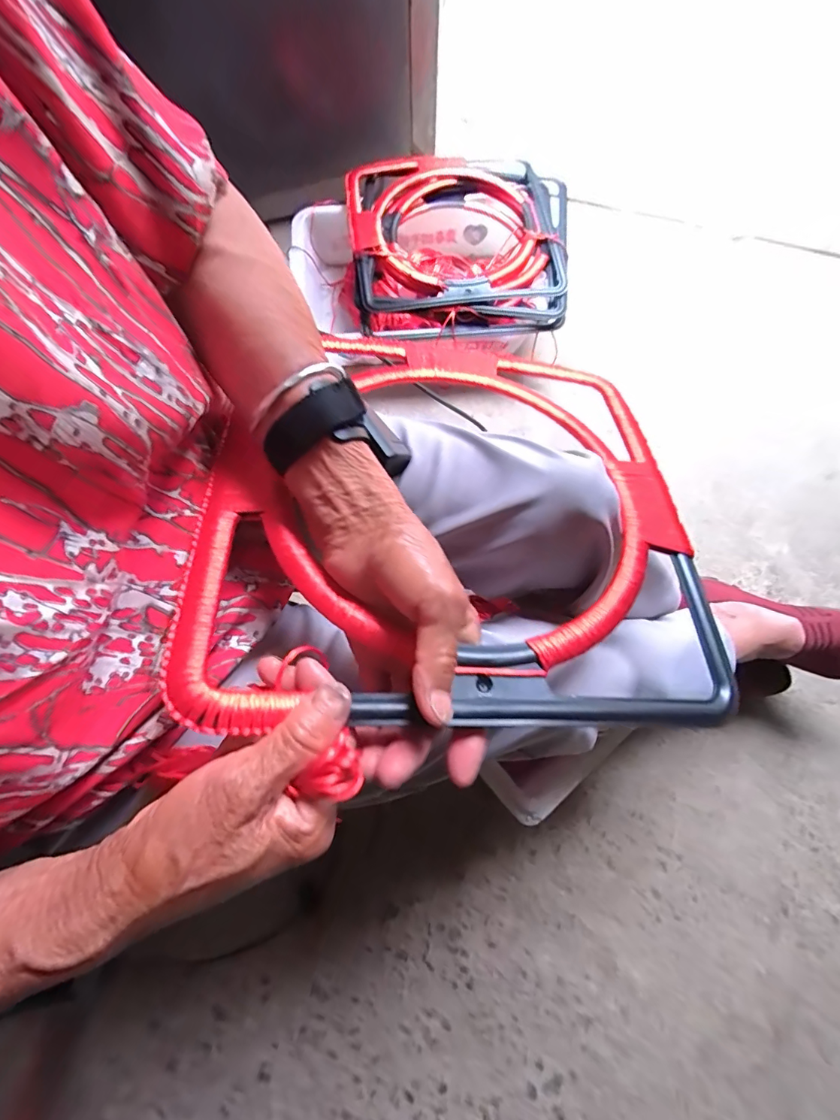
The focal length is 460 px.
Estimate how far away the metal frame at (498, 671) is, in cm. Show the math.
Edge pixels: (162, 667), (734, 667)
Actual size ≈ 40.6 cm
Size in pixels = 734 − 162 = 572 px
Distance from the camera = focal length × actual size / size in pixels = 460 × 40.6 / 572 = 32.7 cm
